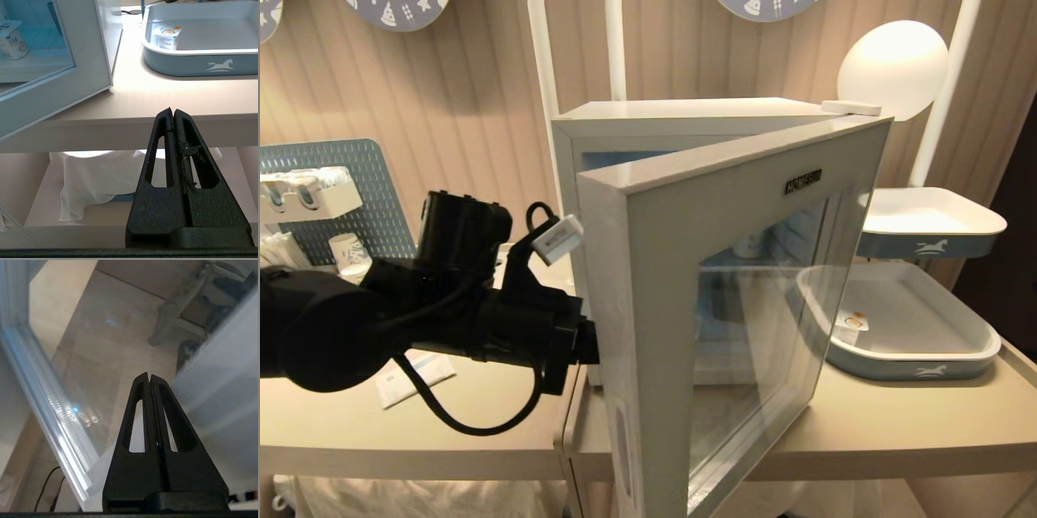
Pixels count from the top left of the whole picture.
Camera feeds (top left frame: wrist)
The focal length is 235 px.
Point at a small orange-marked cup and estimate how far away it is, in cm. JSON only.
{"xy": [168, 37], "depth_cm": 54.0}
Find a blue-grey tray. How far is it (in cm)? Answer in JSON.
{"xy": [213, 64], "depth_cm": 50.2}
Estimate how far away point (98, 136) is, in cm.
47.2
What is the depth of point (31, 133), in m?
0.47
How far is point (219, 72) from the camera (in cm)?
51.2
